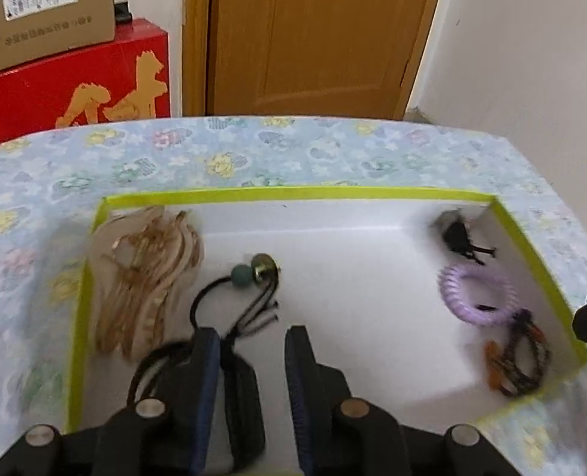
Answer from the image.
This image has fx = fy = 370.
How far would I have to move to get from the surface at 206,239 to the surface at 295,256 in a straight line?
approximately 2.2 inches
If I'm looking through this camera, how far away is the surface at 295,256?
approximately 8.8 inches
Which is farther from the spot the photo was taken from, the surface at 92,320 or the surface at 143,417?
the surface at 92,320
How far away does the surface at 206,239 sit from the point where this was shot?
approximately 8.6 inches
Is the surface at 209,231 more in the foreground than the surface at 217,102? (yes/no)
yes
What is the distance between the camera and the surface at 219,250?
approximately 8.5 inches
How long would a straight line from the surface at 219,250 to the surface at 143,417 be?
approximately 5.9 inches
